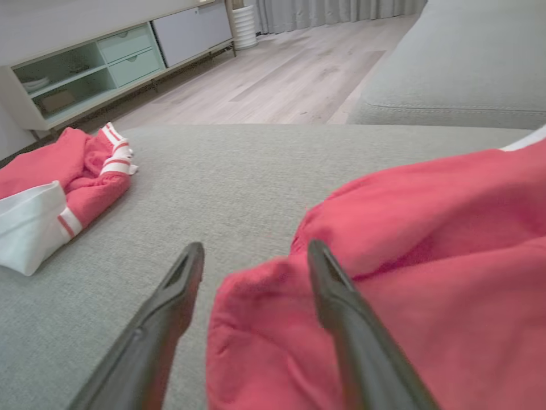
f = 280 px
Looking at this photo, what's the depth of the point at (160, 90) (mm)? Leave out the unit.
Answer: 2356
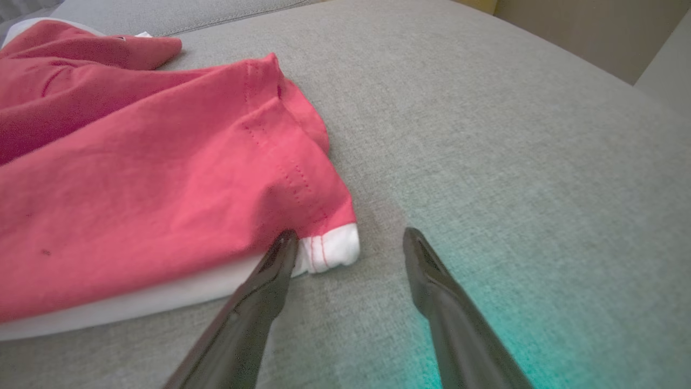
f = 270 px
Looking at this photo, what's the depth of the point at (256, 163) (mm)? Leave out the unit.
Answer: 103
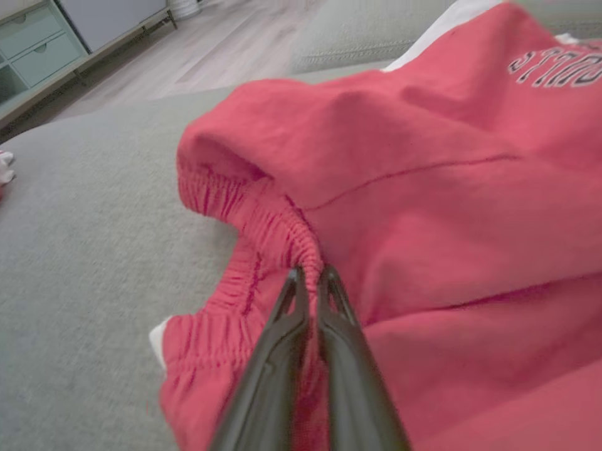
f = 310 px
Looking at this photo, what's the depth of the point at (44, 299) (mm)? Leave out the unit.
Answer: 167
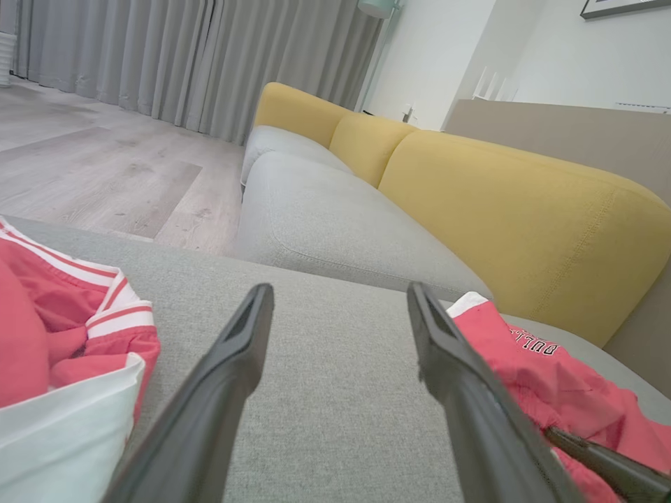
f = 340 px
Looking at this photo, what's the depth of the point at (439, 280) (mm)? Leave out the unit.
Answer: 749
